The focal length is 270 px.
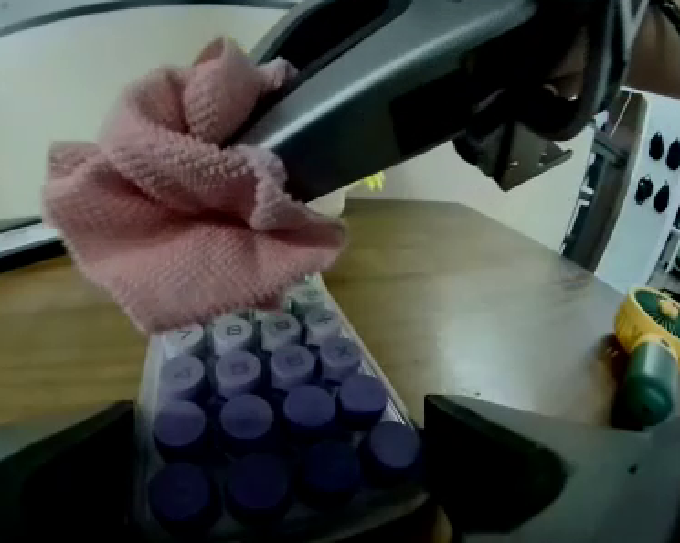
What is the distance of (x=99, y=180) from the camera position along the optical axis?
0.05 metres

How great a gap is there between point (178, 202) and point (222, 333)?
5.4cm

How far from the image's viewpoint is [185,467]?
5.6 centimetres

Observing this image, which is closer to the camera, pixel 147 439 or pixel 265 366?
pixel 147 439

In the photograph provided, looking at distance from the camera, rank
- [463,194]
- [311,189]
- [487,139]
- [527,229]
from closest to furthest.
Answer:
1. [311,189]
2. [487,139]
3. [463,194]
4. [527,229]

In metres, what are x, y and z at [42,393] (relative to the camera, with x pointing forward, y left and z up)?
(0.077, 0.135, -0.060)

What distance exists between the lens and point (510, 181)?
0.15 m

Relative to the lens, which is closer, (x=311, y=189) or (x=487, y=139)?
(x=311, y=189)

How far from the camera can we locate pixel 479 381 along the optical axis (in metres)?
0.14

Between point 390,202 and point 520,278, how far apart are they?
0.24 m

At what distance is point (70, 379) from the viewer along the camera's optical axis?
0.291 ft

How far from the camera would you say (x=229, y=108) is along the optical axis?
0.07 meters

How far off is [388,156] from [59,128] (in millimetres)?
405

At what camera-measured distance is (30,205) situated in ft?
0.75

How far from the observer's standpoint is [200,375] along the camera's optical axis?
3.11 inches

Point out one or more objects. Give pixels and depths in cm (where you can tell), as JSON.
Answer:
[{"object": "pink cloth", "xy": [189, 205]}, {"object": "calculator", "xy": [262, 417], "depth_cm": 7.2}]

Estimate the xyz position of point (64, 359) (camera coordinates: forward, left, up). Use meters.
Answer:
(0.096, 0.140, -0.048)

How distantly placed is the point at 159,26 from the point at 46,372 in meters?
0.38
